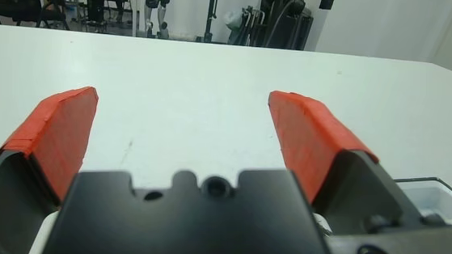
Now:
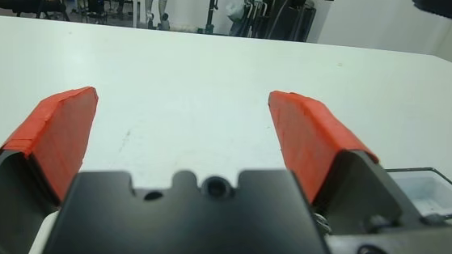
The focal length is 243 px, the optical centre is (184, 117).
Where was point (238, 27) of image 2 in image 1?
[236, 36]
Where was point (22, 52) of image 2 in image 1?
[21, 60]
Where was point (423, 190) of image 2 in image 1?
[428, 200]
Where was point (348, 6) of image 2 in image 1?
[345, 15]
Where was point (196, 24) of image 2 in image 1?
[194, 33]
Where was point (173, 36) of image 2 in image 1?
[172, 44]
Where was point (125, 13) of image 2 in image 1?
[125, 21]
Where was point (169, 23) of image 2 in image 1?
[168, 32]
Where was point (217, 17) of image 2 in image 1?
[215, 25]
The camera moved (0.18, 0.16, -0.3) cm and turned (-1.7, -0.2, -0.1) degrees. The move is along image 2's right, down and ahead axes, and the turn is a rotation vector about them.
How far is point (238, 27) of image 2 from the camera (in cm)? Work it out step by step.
Match in image 1: (236, 36)
Lens distortion: small
Without the rotation = (236, 36) rotated by (1.7, 0.2, 0.1) degrees = (238, 28)
Shift in y = 28 − 27 = 1 px, too small to triangulate
Depth ≈ 328.9 cm
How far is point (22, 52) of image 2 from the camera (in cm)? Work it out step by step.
Match in image 1: (21, 60)
Lens distortion: small
Without the rotation = (21, 60) rotated by (1.7, 0.2, 0.1) degrees = (21, 52)
Shift in x = 21 − 22 = -1 px, too small to triangulate
Depth ≈ 42.9 cm
